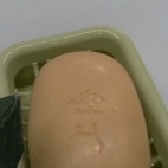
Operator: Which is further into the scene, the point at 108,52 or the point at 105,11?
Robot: The more distant is the point at 105,11.
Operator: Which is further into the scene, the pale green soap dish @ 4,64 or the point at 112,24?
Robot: The more distant is the point at 112,24.
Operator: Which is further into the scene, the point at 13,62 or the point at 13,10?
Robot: The more distant is the point at 13,10.
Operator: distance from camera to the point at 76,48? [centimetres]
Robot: 16.2 centimeters or so.
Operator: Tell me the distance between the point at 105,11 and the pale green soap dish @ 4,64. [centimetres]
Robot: approx 10.3 centimeters
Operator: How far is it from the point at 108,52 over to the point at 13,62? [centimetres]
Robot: Roughly 5.9 centimeters.
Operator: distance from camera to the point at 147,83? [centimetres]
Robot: Somewhere near 14.3 centimeters.
